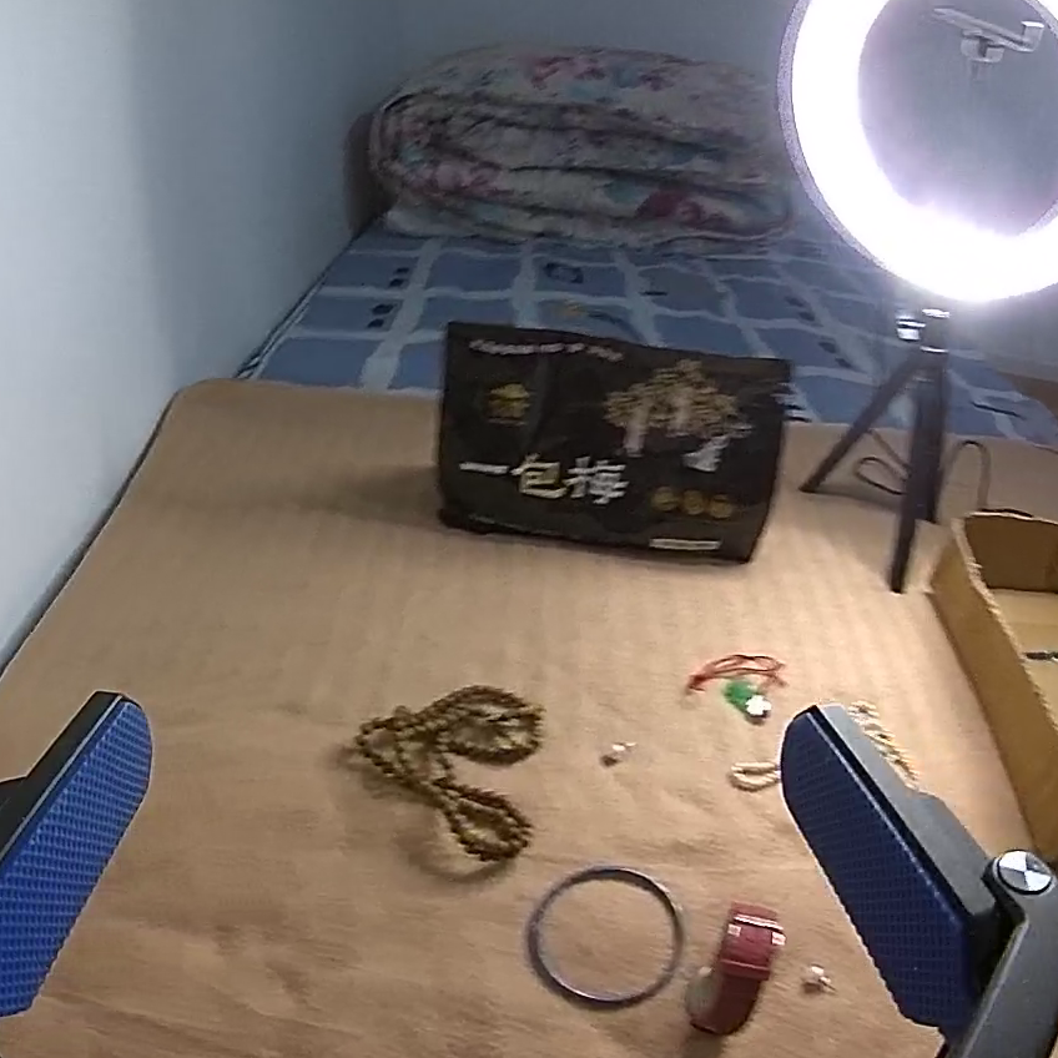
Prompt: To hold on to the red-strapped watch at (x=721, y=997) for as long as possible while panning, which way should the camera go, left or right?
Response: Right

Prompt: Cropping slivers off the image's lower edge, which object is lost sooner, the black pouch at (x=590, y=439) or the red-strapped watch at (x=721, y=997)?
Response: The red-strapped watch

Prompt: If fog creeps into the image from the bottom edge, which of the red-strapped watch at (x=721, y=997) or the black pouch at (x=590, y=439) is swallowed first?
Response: The red-strapped watch

